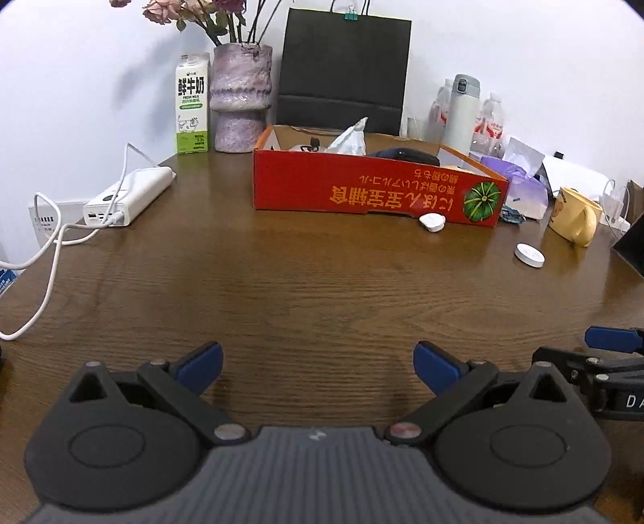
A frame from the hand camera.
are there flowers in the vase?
yes, there are
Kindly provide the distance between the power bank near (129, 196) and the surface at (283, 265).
Measured in 3D, the distance from the power bank near (129, 196) to the surface at (283, 265) is 8.2 inches.
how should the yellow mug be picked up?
by its handle, keeping it upright
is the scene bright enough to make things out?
yes, it's evenly lit and the objects on the table are easy to see.
